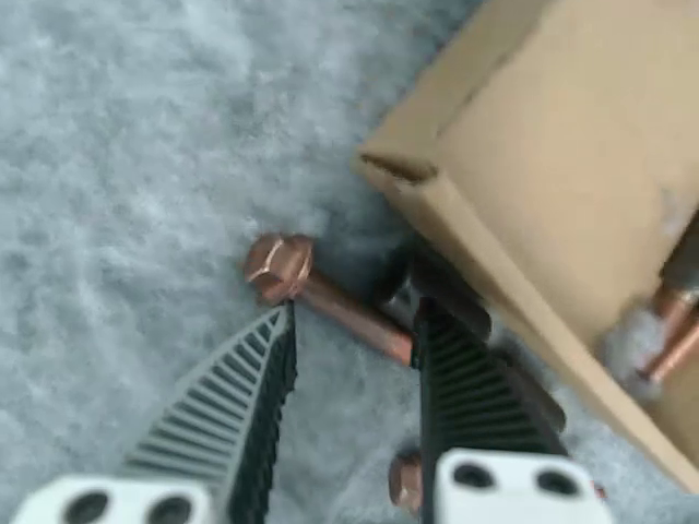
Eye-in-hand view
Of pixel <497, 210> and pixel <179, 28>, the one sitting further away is pixel <497, 210>.
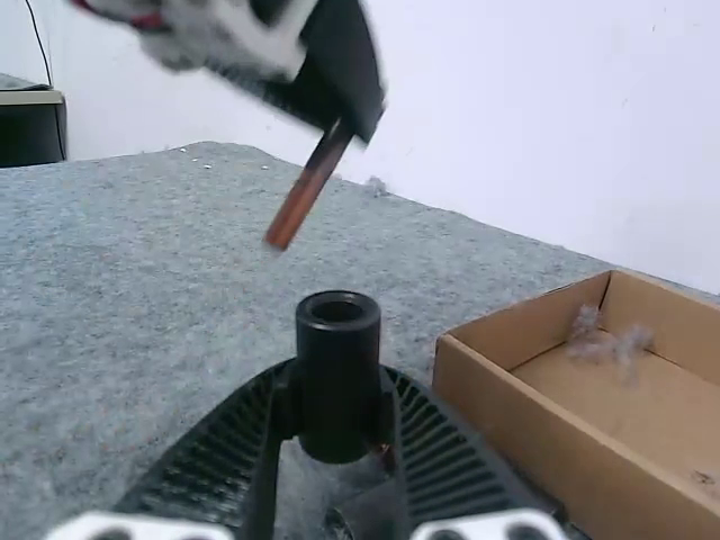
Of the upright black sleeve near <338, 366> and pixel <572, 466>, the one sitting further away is pixel <572, 466>.
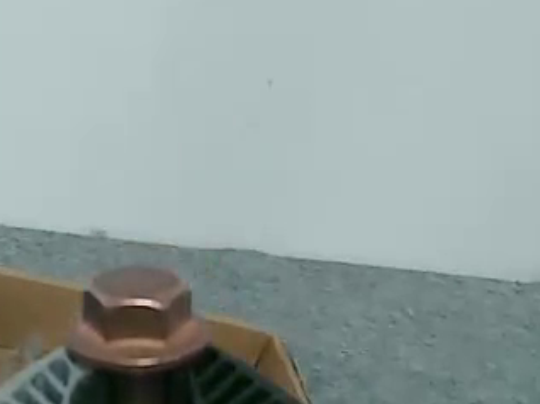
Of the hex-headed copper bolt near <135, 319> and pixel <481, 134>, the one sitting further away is pixel <481, 134>.
